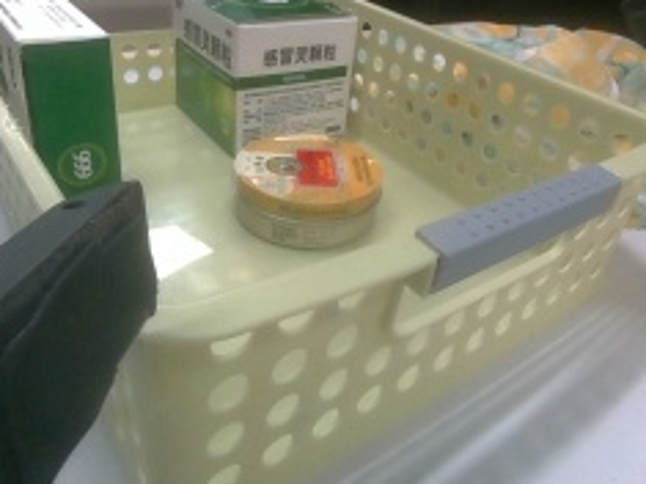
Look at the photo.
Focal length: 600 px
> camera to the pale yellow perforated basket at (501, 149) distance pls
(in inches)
~11.3 inches.
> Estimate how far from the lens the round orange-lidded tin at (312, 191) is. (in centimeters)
~26.3 centimeters.
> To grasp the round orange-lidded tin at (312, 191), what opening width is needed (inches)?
~2.5 inches.
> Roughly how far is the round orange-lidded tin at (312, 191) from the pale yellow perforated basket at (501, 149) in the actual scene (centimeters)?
~9.4 centimeters.
